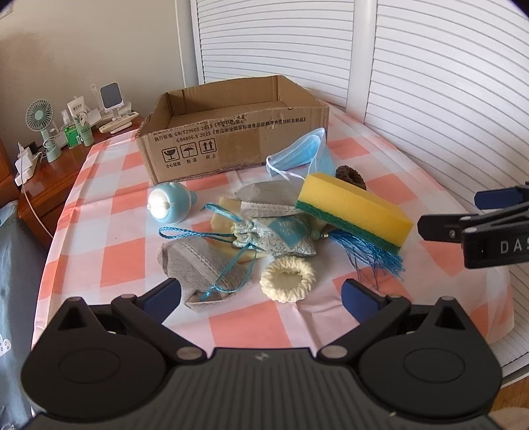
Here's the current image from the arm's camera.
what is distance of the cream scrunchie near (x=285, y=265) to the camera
about 0.207m
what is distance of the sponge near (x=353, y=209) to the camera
about 0.189m
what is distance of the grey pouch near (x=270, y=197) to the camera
about 0.235m
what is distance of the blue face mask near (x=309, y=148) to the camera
about 0.304m
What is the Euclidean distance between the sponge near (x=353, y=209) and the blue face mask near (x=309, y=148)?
about 0.143m
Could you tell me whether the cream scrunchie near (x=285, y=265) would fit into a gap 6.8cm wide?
yes
